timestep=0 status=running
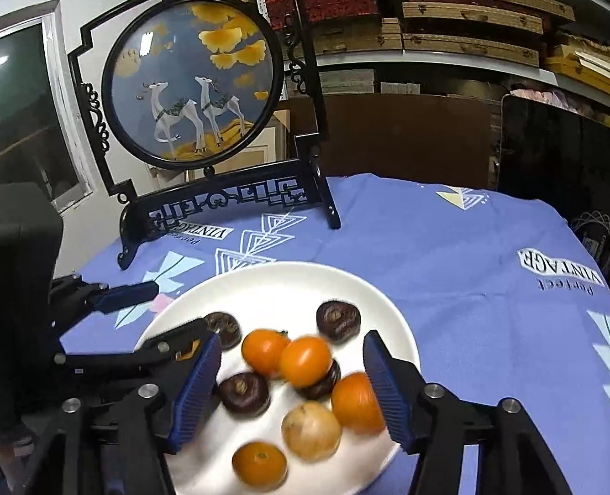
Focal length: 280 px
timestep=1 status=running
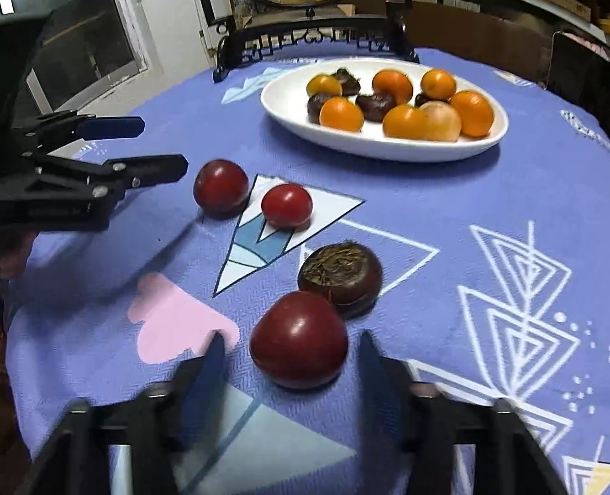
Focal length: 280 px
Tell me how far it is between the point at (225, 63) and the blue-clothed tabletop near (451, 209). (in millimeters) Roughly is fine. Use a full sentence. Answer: The distance of the point at (225, 63) from the blue-clothed tabletop near (451, 209) is about 516 millimetres.
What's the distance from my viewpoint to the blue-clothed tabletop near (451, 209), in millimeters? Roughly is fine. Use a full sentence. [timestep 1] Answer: The camera is separated from the blue-clothed tabletop near (451, 209) by 175 millimetres.
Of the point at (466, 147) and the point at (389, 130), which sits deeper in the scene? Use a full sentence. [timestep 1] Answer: Of the point at (466, 147) and the point at (389, 130), the camera is farther from the point at (389, 130).
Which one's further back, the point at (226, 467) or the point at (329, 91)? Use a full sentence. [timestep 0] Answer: As for the point at (226, 467) and the point at (329, 91), the farther away is the point at (329, 91).
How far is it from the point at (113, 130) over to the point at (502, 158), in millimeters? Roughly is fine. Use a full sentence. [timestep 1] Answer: distance from the point at (113, 130) to the point at (502, 158) is roughly 342 millimetres
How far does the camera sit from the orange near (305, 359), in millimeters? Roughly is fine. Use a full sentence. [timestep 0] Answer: The orange near (305, 359) has a depth from the camera of 173 millimetres.
